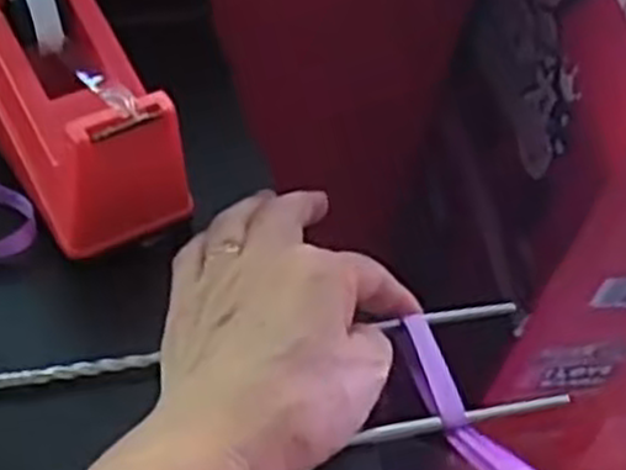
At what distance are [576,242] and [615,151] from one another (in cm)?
6.9

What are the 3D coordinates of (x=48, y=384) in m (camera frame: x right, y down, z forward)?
(-0.102, 0.057, 0.347)

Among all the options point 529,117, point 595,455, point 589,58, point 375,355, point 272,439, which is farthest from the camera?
point 595,455

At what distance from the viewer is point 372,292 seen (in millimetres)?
370

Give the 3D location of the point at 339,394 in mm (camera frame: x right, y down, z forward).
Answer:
(8, 52, 307)

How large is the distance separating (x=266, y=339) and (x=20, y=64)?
0.168 meters

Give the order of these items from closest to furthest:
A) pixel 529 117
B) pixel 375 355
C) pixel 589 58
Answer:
pixel 375 355, pixel 589 58, pixel 529 117

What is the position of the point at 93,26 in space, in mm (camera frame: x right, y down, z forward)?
(-96, -90, 402)

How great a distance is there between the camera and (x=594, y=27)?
1.772ft

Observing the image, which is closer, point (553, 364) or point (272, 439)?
point (272, 439)

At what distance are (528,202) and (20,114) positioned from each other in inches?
13.53

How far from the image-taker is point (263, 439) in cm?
28.4

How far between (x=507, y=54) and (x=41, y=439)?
423 mm

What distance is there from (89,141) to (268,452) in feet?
0.460

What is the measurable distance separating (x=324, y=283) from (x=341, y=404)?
4.4 centimetres

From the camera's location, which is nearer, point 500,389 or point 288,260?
point 288,260

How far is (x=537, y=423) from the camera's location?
2.567 feet

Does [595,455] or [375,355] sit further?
[595,455]

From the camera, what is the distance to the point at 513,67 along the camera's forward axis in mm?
635

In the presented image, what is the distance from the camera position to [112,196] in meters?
0.363

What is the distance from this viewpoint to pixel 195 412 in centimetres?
28.7

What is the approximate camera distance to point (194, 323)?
33.9 cm

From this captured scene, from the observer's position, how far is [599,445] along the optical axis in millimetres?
846
